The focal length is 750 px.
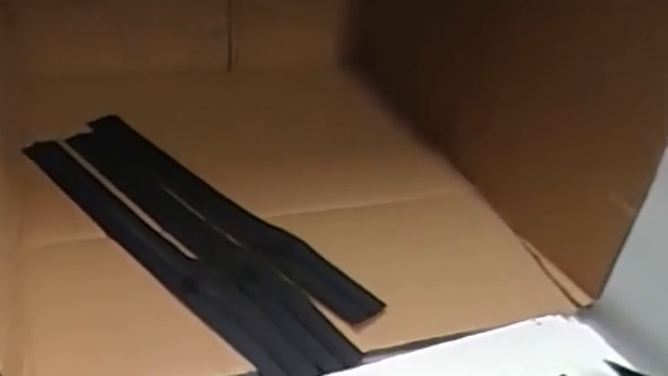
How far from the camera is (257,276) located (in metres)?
0.514

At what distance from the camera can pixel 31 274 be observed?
509 mm

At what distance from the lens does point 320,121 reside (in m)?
0.753

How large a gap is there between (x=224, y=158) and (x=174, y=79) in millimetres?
98

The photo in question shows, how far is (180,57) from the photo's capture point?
0.763m

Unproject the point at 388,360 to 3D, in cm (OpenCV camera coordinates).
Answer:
(3.4, 10.8, 47.0)

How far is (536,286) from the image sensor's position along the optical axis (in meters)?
0.526

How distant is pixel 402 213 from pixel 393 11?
616 millimetres

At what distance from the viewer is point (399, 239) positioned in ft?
1.867

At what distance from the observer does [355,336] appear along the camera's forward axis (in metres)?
0.484

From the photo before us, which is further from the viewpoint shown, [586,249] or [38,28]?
[38,28]

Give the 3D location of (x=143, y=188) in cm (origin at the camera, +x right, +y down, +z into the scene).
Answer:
(-15.3, 0.1, 60.0)

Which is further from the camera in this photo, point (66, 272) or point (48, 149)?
point (48, 149)

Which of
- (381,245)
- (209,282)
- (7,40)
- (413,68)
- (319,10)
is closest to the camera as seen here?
(209,282)

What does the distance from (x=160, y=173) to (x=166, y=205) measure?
46mm

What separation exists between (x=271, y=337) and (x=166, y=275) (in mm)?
95

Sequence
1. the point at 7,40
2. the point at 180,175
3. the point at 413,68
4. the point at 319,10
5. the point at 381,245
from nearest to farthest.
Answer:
the point at 381,245 < the point at 180,175 < the point at 7,40 < the point at 319,10 < the point at 413,68

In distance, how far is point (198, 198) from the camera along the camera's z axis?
1.955 feet

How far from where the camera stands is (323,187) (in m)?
0.762

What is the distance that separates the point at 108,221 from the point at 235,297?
0.139 metres

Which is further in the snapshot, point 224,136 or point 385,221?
point 224,136

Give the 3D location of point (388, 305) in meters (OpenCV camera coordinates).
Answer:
(0.037, 0.080, 0.509)

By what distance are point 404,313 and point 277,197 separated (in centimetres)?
31.5
